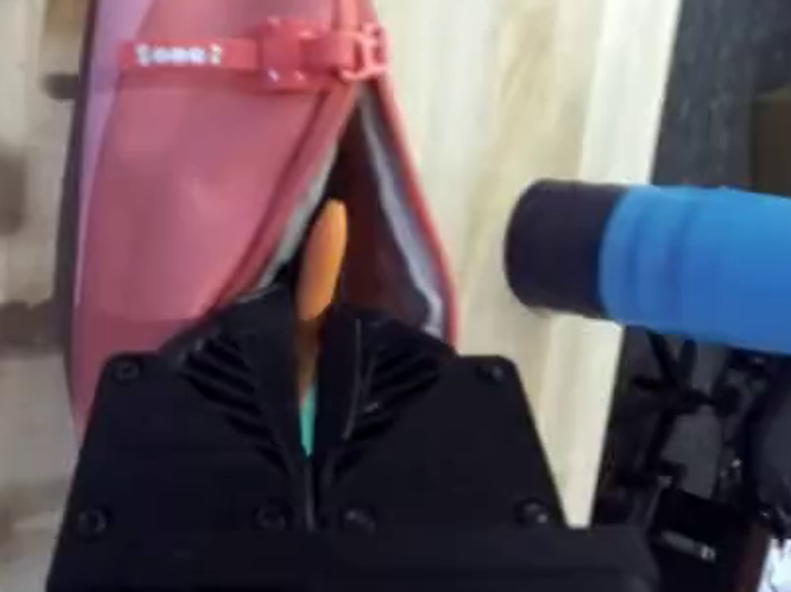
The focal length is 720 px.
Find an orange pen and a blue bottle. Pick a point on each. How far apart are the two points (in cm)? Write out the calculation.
Orange pen: at (323, 280), depth ≈ 20.3 cm
Blue bottle: at (772, 278), depth ≈ 30.0 cm
Offset across the image ≈ 18.9 cm
Depth offset = 30.0 − 20.3 = 9.7 cm
Total distance = √(offset across the image² + depth offset²) = √(18.9² + 9.7²) = 21.2 cm
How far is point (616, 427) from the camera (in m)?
2.25
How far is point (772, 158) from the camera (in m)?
2.67
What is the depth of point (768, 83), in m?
2.69
